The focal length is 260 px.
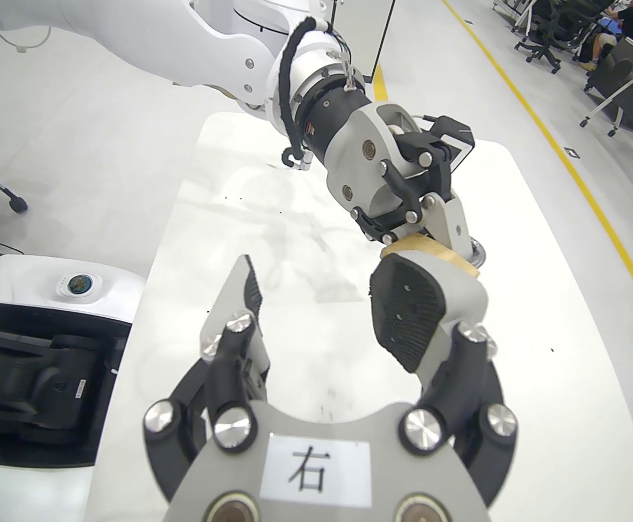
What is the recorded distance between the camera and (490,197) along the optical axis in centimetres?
42.0

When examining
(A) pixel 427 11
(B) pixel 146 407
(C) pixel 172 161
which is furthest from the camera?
(A) pixel 427 11

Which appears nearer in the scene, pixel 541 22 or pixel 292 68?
pixel 292 68

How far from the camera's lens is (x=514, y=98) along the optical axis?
2225 millimetres

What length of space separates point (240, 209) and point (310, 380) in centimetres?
24.7

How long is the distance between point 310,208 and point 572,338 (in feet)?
1.30

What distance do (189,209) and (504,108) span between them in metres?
2.85

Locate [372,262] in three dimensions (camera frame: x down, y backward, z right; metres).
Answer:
(0.000, -0.343, 0.078)

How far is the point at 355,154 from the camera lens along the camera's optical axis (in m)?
0.17

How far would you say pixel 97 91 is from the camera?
4.822 ft

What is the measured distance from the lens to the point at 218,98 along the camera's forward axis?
155.8 centimetres

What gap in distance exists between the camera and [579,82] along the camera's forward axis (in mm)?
2745

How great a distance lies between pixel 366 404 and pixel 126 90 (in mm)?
2144

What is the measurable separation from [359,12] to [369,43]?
0.21 meters

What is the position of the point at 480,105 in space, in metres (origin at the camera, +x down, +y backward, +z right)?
(-1.368, -2.074, 1.444)

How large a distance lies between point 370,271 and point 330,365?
0.421 ft

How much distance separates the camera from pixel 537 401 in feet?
0.89

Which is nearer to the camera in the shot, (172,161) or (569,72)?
(172,161)

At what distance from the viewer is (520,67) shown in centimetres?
262.9

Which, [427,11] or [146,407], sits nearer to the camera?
[146,407]

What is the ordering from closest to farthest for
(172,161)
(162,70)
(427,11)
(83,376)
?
(162,70)
(83,376)
(172,161)
(427,11)

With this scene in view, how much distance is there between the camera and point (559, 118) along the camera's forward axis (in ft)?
7.06

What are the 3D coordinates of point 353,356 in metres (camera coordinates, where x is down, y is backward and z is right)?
(0.103, -0.281, 0.042)
